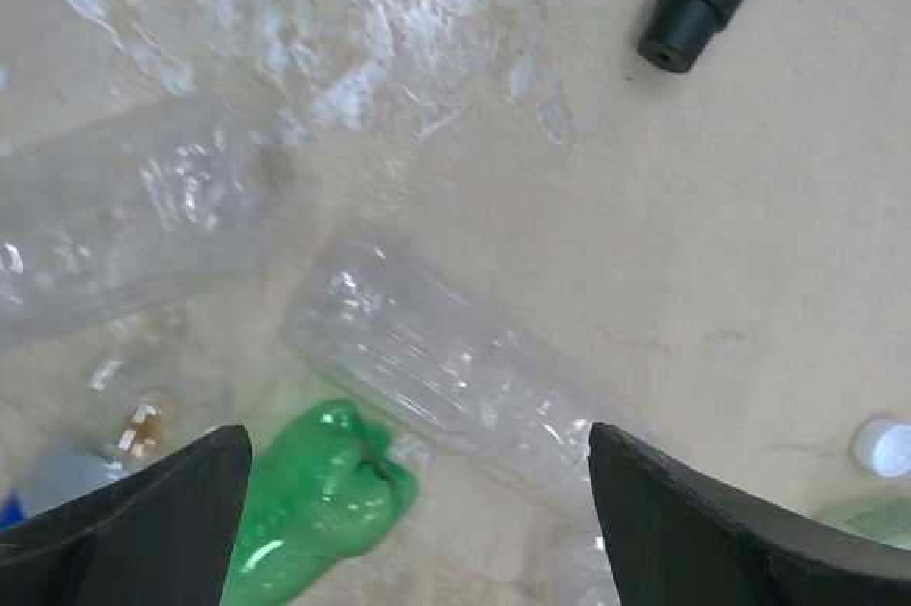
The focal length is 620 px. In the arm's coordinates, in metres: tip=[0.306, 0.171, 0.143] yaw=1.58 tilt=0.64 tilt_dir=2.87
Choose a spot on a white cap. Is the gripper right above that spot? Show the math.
White cap: at (882, 445)
Spot straight below the gripper: (360, 329)
Error right in the image ≈ 0.279 m
Error up in the image ≈ -0.073 m
Image right, in the arm's axes = (cos(yaw), sin(yaw)) = (cos(1.58), sin(1.58)) = (-0.009, 1.000)
Image up, in the arm's axes = (-sin(yaw), cos(yaw)) = (-1.000, -0.009)
Move = error right · image right + error up · image up = 0.279 · (-0.009, 1.000) + (-0.073) · (-1.000, -0.009) = (0.070, 0.280) m
Target = tip + move = (0.306, 0.171) + (0.070, 0.280) = (0.376, 0.451) m
Length of the move = √(0.070² + 0.280²) = 0.289 m
Lined up (within 0.02 m)? 0.289 ≥ 0.02, so no
